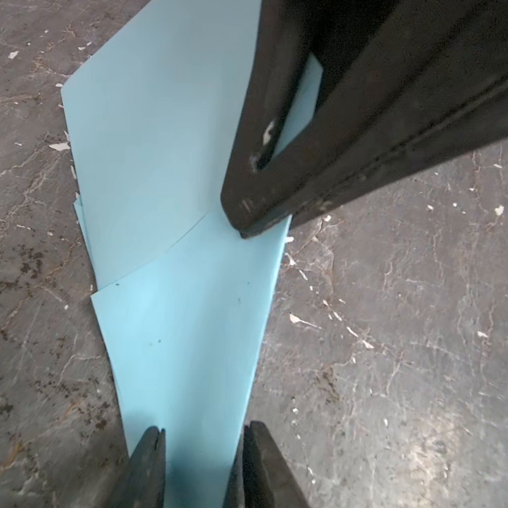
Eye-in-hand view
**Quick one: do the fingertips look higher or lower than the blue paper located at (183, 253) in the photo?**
lower

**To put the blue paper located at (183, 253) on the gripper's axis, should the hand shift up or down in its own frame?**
up

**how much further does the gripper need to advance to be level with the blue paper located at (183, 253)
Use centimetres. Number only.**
4.3

